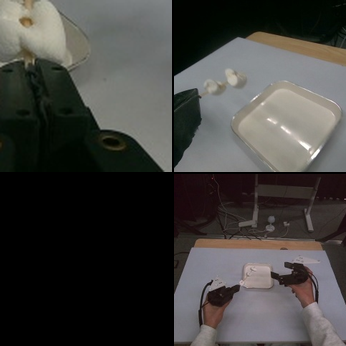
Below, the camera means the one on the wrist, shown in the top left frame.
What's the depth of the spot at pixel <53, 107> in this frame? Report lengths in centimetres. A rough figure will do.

8 cm

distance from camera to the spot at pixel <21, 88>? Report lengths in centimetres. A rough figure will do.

9 cm

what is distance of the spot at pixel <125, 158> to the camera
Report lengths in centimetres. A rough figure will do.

7 cm

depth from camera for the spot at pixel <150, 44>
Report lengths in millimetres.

342 mm

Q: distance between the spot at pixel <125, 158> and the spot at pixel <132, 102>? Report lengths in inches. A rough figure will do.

8 in

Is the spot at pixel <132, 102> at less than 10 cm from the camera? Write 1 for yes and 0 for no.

0

